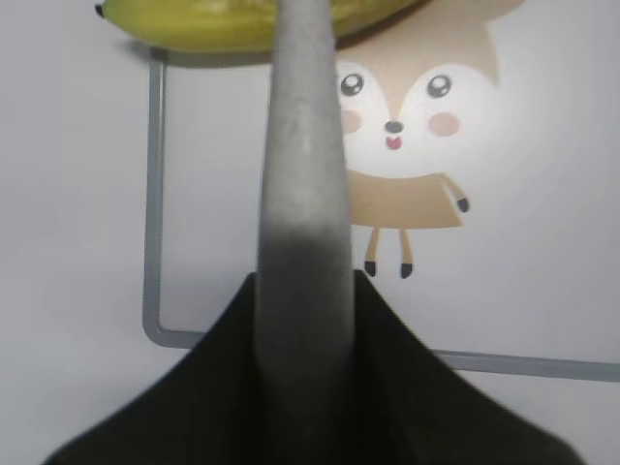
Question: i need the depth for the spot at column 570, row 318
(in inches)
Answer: Estimated at 7.9 inches.

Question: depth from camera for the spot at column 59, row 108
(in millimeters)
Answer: 233 millimeters, roughly.

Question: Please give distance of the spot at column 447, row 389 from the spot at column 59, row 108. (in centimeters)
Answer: They're about 22.9 centimeters apart.

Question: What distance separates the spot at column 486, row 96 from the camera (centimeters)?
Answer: Depth: 20.6 centimeters.

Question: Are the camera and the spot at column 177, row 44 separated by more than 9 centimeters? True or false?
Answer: true

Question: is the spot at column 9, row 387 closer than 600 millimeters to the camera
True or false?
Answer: true

